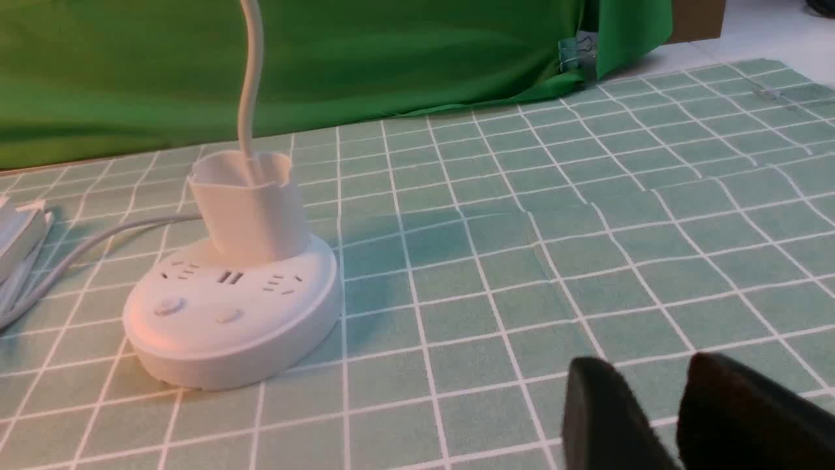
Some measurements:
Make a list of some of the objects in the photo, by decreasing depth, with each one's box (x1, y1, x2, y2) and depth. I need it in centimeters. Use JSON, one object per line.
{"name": "green cloth", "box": [0, 0, 671, 168], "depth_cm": 60.8}
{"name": "white round power strip", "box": [123, 236, 342, 390], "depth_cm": 34.9}

